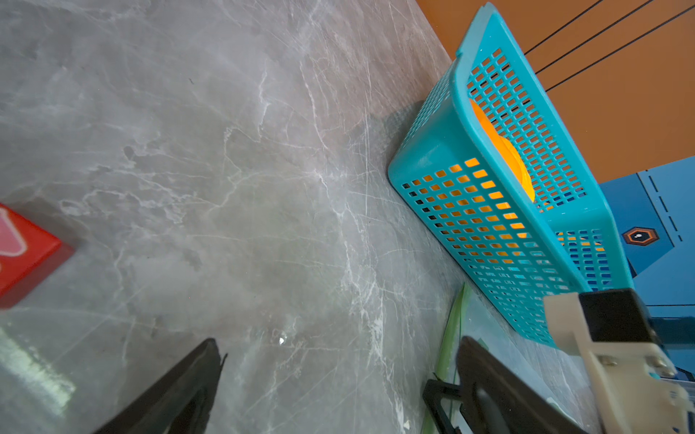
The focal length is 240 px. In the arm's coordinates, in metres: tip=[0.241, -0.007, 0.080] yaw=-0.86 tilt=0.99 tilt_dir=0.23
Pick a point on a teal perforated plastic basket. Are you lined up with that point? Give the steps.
Teal perforated plastic basket: pixel (503, 237)
Going straight down, the gripper lands at: (272, 336)
Error right in the image ≈ 0.165 m
Error up in the image ≈ 0.068 m
Image right, in the arm's axes = (cos(yaw), sin(yaw)) = (cos(-0.86), sin(-0.86)) = (0.652, -0.758)
Image up, in the arm's axes = (-sin(yaw), cos(yaw)) = (0.758, 0.652)
Move = error right · image right + error up · image up = 0.165 · (0.652, -0.758) + 0.068 · (0.758, 0.652) = (0.159, -0.081) m
Goal = tip + move = (0.241, -0.007) + (0.159, -0.081) = (0.400, -0.088) m
Distance to move = √(0.159² + (-0.081)²) = 0.178 m
Lined up (within 0.02 m)? 0.178 ≥ 0.02, so no
